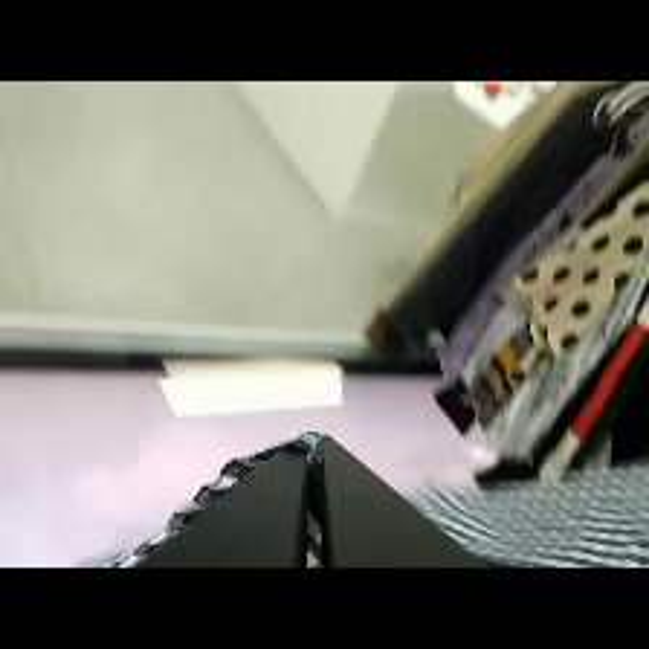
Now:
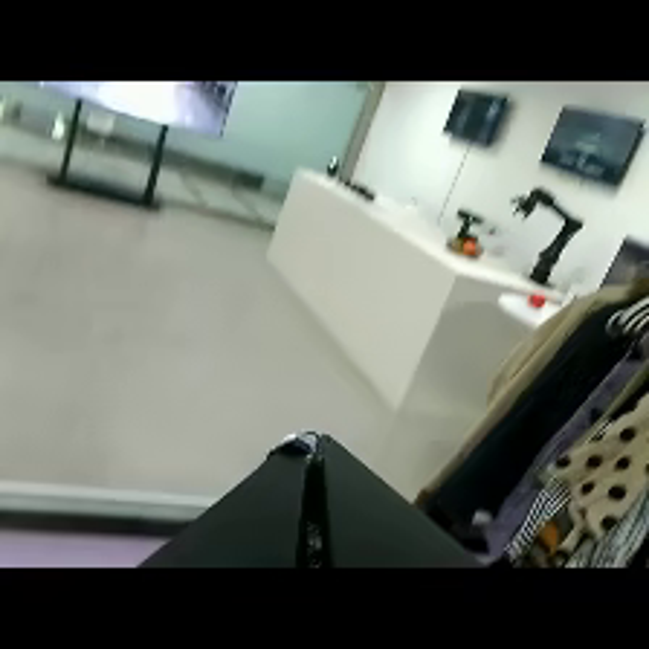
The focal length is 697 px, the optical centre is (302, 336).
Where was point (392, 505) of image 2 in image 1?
on the gripper
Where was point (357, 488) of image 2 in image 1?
on the gripper
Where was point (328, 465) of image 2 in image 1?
on the gripper
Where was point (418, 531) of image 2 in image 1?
on the gripper
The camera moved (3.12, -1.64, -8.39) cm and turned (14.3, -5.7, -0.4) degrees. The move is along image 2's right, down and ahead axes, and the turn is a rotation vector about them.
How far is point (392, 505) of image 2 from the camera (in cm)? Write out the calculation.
Match in image 1: it moves with the camera, so can't triangulate
Depth: about 12.3 cm
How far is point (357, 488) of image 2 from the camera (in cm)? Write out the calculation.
Match in image 1: it moves with the camera, so can't triangulate
Depth: about 13.1 cm
